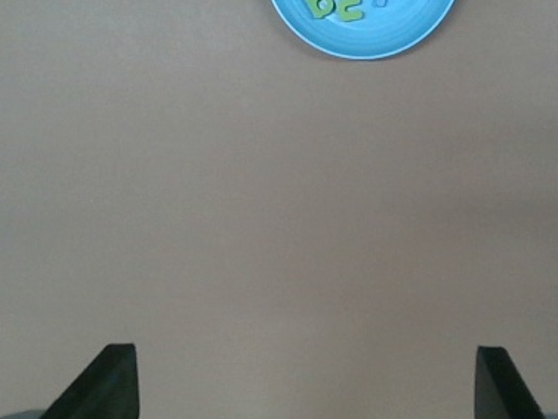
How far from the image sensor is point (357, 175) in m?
0.621

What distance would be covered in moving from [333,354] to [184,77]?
1.169 feet

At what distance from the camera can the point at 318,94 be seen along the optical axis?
0.604 meters

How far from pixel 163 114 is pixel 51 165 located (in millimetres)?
144

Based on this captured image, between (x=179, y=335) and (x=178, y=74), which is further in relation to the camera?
(x=179, y=335)

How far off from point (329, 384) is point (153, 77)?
15.87 inches

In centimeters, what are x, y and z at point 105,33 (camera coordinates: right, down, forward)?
(-18.4, -18.9, 62.2)

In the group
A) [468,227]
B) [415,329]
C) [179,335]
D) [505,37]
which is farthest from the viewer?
[179,335]

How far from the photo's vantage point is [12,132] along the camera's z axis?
667 millimetres

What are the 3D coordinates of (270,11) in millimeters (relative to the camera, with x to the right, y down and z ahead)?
(-9, -208, 590)

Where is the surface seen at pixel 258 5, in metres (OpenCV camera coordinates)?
(-0.022, -0.214, 0.590)

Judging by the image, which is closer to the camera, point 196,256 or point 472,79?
point 472,79

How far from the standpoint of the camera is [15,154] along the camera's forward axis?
0.673 meters

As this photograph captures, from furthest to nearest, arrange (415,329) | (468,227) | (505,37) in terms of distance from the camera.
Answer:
(415,329) > (468,227) > (505,37)

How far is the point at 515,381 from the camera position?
128mm

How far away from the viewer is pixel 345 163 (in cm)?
61.9

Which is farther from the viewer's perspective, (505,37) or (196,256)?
(196,256)

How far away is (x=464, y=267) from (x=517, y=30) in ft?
0.861

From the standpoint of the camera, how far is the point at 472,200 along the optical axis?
60.9 centimetres

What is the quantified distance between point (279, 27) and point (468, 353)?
0.422 metres

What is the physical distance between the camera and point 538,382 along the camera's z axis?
651 millimetres

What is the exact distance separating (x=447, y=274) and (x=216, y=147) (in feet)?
0.960

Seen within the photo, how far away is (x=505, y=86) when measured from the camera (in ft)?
1.878
